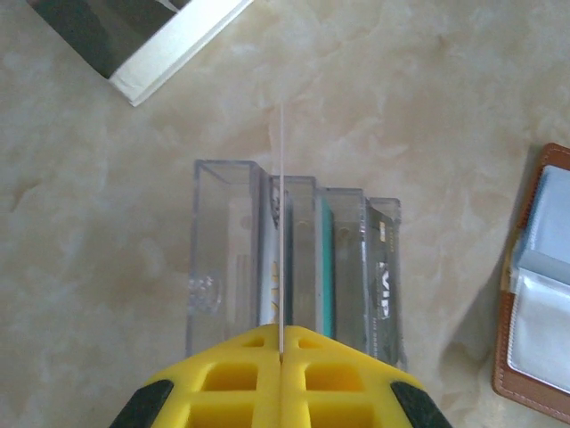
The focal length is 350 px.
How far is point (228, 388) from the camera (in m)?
0.072
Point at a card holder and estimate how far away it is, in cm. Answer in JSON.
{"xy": [531, 372], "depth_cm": 18.5}
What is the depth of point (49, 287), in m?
0.230
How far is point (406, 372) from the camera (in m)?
0.209
